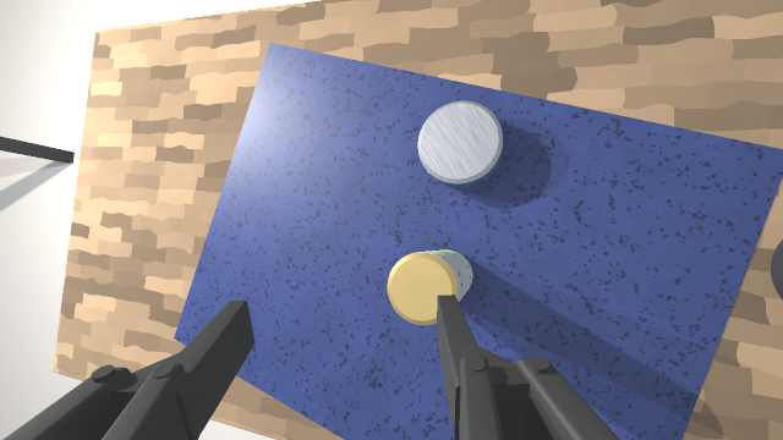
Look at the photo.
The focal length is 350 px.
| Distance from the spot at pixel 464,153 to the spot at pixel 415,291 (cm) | 16.1 |
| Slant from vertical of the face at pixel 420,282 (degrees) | 90 |
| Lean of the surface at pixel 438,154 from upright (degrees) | 90 |
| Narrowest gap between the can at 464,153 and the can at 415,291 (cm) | 6.7 |
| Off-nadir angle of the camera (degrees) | 18 |
